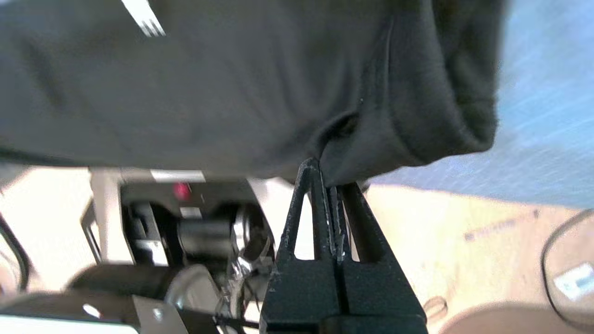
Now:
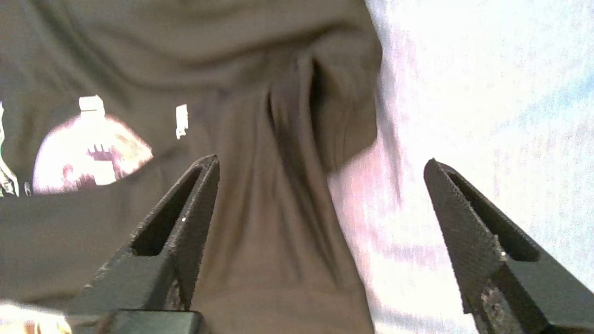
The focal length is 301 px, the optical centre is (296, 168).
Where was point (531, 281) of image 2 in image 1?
on the gripper
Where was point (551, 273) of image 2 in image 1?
on the gripper
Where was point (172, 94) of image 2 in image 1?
out of view
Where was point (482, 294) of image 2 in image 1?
on the gripper
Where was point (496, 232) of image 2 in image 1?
on the gripper
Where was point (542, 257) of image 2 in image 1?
on the gripper
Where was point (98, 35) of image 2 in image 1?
out of view
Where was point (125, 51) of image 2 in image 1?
out of view
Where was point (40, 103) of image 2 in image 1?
out of view
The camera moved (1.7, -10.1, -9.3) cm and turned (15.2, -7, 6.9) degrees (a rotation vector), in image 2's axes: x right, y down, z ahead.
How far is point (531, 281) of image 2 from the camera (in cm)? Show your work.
Same point in image 1: it moves with the camera, so can't triangulate
Depth by eye ≈ 6.4 cm
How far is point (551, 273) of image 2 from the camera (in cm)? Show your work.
Same point in image 1: it moves with the camera, so can't triangulate
Depth by eye ≈ 6.6 cm
